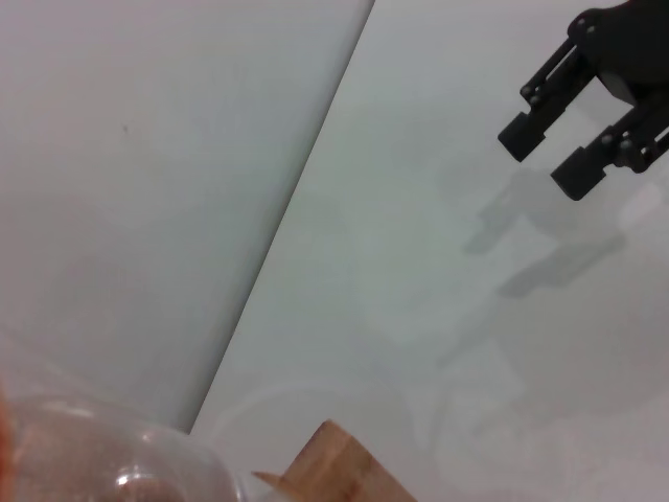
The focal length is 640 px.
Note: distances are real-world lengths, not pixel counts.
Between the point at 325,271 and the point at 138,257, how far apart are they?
135 millimetres

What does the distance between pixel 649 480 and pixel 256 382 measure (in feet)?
0.808

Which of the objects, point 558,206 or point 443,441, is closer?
point 443,441

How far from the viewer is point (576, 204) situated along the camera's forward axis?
42.2 centimetres

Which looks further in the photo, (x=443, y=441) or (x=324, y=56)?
(x=324, y=56)

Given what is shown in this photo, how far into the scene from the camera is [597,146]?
11.67 inches

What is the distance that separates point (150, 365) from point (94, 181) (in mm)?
132

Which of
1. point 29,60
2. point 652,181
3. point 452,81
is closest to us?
point 29,60

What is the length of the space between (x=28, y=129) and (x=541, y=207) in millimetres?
321

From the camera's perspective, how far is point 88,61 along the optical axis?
384 mm

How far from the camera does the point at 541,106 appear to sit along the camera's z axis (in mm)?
349

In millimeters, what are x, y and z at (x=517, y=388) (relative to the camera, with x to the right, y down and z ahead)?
(110, 78, 371)

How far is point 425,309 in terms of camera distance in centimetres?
42.4

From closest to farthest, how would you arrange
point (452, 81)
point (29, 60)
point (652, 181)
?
point (29, 60) < point (652, 181) < point (452, 81)

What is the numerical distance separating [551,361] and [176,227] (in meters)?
0.263

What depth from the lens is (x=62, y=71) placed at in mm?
370

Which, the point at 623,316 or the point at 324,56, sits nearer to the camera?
the point at 623,316

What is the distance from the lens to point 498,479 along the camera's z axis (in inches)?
13.70

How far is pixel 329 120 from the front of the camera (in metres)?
0.570

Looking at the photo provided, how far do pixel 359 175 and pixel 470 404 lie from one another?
0.216m

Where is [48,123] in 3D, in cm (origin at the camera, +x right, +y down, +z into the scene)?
(-15.8, -7.4, 36.6)

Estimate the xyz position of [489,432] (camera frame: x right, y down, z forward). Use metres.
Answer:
(0.092, 0.101, 0.363)

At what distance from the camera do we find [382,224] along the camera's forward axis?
47.9 centimetres
